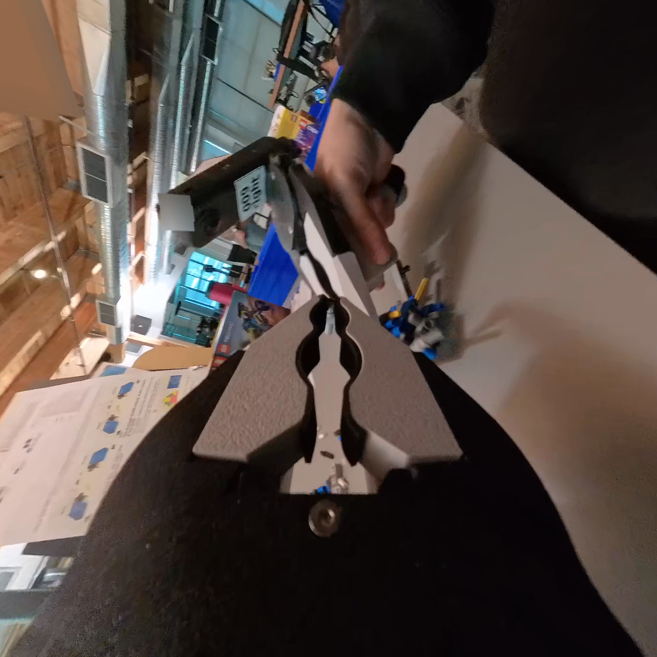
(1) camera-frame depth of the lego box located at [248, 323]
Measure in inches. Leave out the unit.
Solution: 23.0
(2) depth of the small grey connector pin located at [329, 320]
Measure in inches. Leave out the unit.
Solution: 5.4
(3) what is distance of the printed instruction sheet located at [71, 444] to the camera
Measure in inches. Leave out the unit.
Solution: 19.7
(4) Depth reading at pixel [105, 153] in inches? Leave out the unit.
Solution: 124.6
